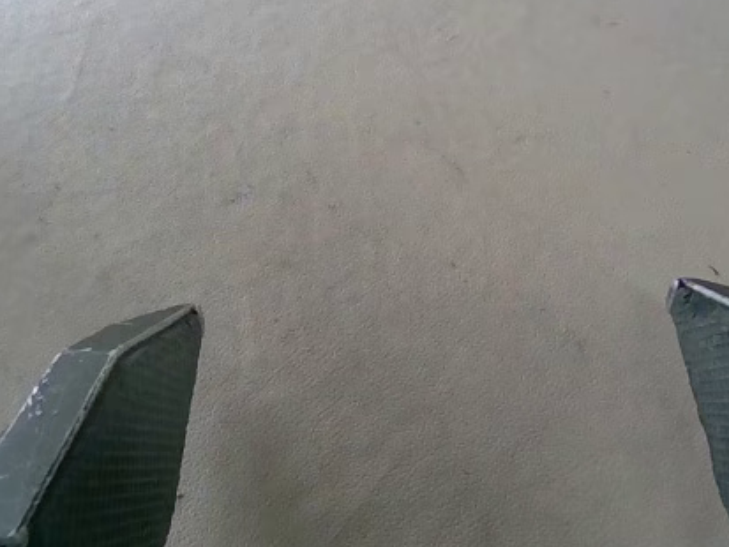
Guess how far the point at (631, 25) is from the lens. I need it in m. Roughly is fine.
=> 0.16
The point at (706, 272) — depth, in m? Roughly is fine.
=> 0.12
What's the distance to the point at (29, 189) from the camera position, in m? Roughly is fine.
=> 0.13
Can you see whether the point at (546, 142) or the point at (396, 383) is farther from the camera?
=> point at (546, 142)
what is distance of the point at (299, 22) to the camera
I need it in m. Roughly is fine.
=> 0.16
